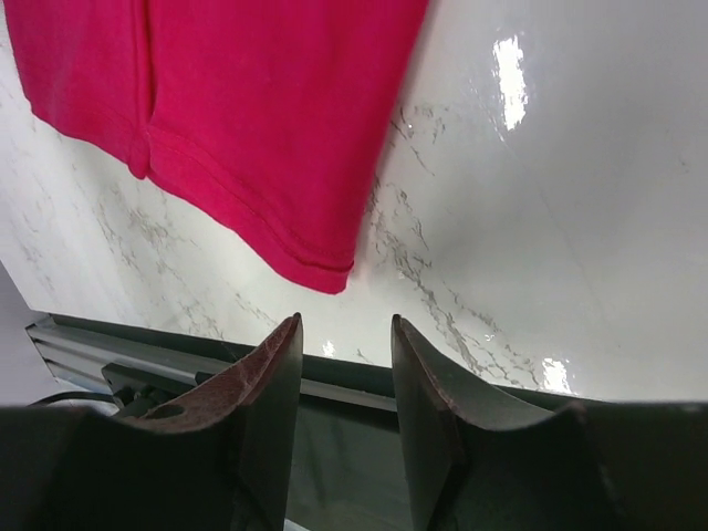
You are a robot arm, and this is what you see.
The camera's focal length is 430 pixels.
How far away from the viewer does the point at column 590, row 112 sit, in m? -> It's 0.106 metres away.
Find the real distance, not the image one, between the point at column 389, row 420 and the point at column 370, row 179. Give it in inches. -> About 4.7 inches, straight-line.
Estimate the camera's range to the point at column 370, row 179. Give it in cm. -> 14.4 centimetres from the camera.
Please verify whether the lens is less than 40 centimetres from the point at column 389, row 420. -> Yes.
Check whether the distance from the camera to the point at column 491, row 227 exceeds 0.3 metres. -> No.
